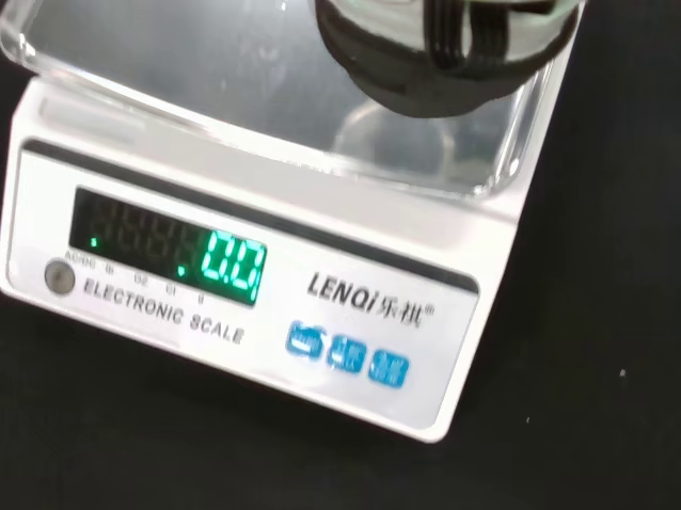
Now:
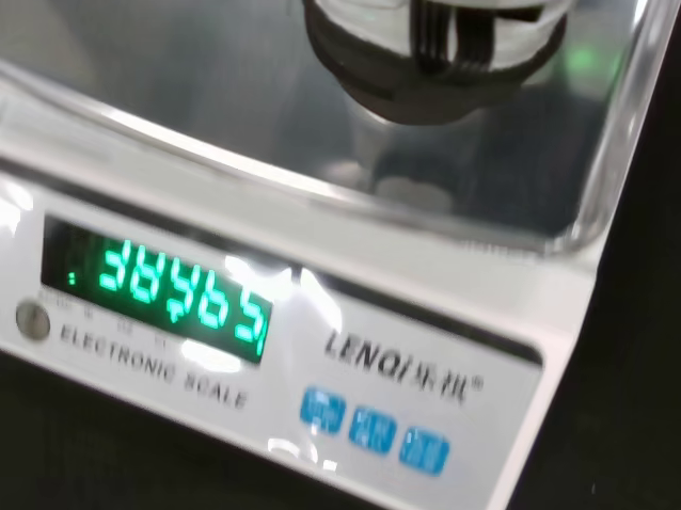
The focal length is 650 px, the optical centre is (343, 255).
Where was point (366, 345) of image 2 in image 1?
[341, 284]
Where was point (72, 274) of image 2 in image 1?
[94, 239]
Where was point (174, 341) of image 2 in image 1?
[182, 290]
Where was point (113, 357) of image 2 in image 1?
[129, 305]
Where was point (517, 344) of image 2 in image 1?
[459, 276]
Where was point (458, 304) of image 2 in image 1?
[412, 248]
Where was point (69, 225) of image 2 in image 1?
[97, 197]
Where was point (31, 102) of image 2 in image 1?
[65, 94]
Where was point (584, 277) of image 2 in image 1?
[506, 224]
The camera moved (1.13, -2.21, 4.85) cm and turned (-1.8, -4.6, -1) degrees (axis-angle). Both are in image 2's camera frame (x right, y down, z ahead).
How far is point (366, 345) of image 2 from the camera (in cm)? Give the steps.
Match in image 1: (341, 284)
Lens distortion: small
Corrected for the turn = (341, 284) rotated by (1.8, 4.6, 1) degrees = (393, 264)
Shift in y = 264 − 345 = -81 px
Pixels from centre = 264 − 255 = 9 px
Depth = (focal length × move down − pixels from centre × move ahead) / shift = (650 × (-2.21) − 9 × 4.85) / (-81) = (-1436.5 − 43.65) / (-81) = -1480.15 / (-81) = 18.3 cm
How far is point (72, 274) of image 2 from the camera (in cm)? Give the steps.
Match in image 1: (94, 239)
Lens distortion: small
Corrected for the turn = (94, 239) rotated by (1.8, 4.6, 1) degrees = (152, 215)
Shift in x = 152 − 72 = 80 px
Pixels from centre = 152 − 343 = -191 px
Depth = (focal length × move right − pixels from centre × move ahead) / shift = (650 × 1.13 − (-191) × 4.85) / 80 = (734.5 − (-926.35)) / 80 = 1660.85 / 80 = 20.8 cm
